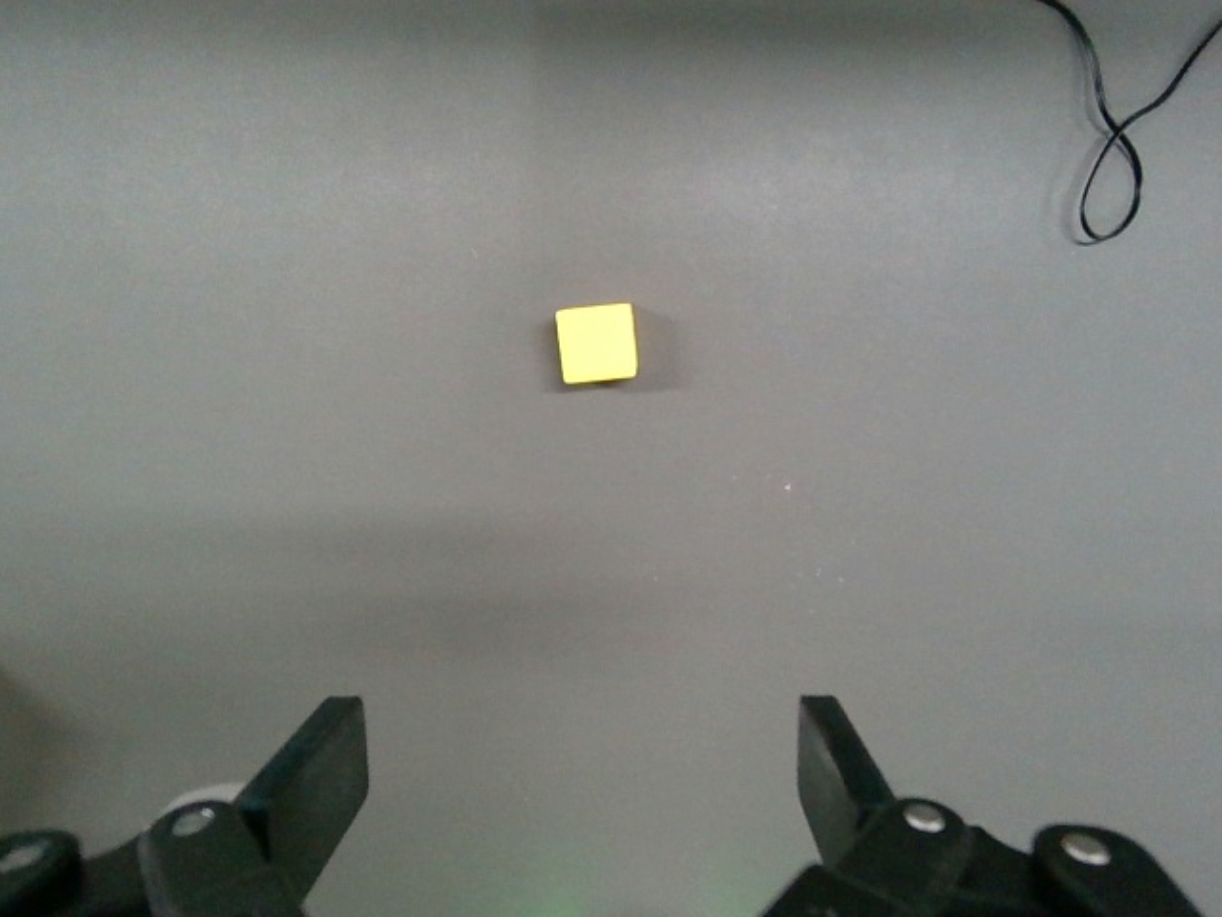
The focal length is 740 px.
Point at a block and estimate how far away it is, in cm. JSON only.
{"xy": [596, 335], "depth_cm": 49.7}
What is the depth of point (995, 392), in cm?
54.0
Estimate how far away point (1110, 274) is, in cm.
51.9
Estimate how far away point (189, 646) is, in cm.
61.8
